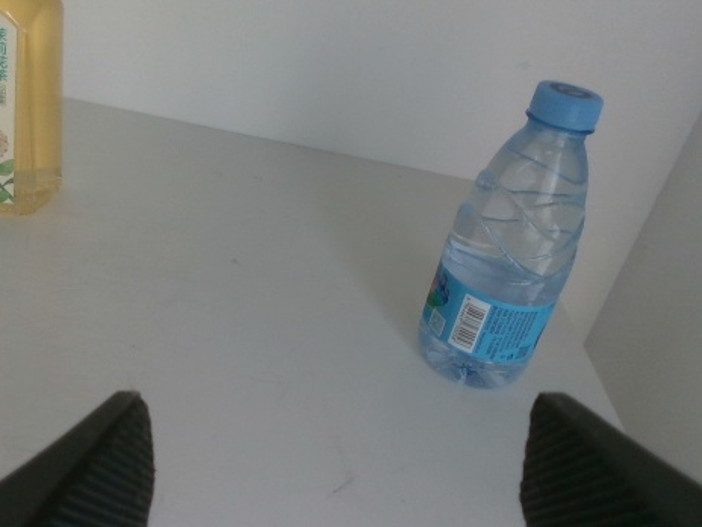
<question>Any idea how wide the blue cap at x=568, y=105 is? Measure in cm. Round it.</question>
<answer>3</answer>
